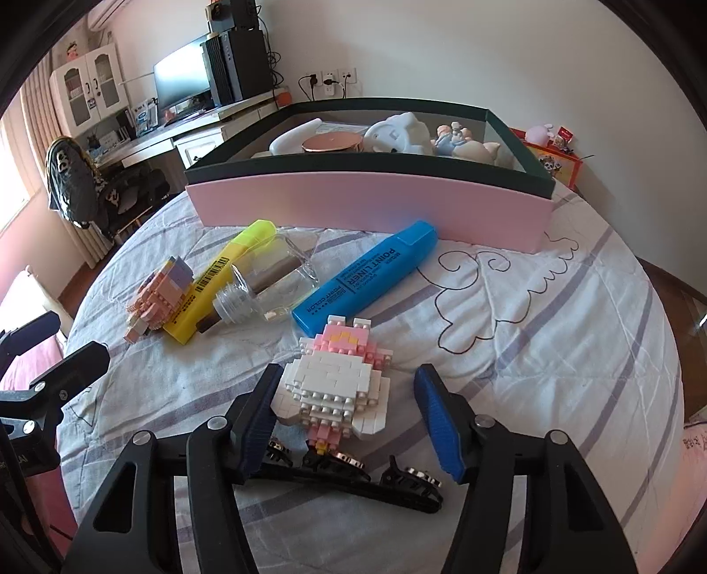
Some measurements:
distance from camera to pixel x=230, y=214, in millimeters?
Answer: about 204 mm
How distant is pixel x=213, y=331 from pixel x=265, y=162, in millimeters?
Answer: about 116 mm
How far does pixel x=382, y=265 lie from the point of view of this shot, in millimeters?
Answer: about 147 mm
